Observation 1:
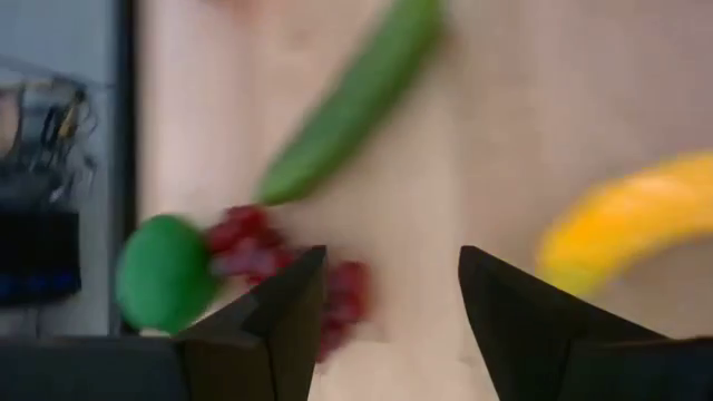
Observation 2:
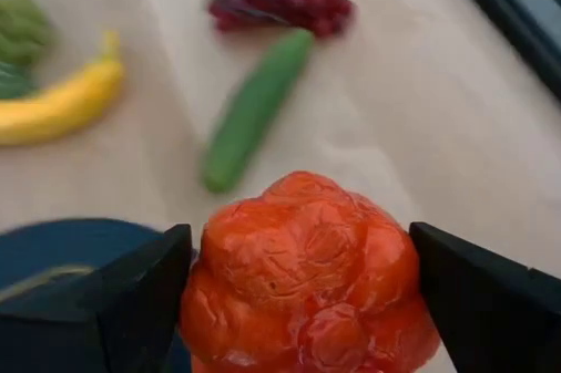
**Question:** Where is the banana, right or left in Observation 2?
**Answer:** left

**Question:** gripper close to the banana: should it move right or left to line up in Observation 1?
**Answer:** right

